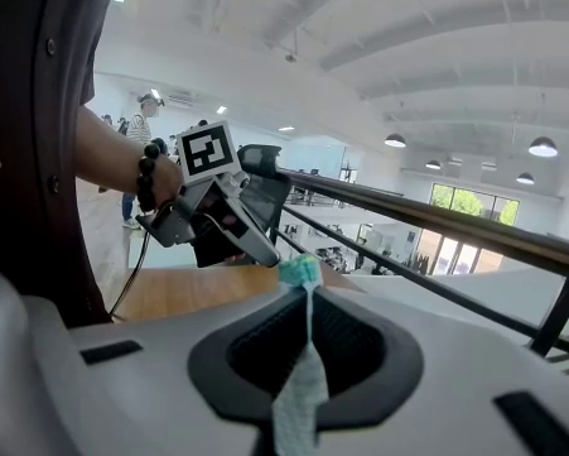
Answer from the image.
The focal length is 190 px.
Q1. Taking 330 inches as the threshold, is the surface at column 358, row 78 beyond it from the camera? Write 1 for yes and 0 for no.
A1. 0

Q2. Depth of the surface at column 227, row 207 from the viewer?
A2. 8.6 inches

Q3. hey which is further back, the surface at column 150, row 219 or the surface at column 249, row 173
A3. The surface at column 249, row 173

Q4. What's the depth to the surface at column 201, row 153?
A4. 7.8 inches

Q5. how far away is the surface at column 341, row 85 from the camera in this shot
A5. 156.0 inches

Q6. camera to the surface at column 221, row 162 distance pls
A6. 7.9 inches

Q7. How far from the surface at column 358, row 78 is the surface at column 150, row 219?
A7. 211.2 inches

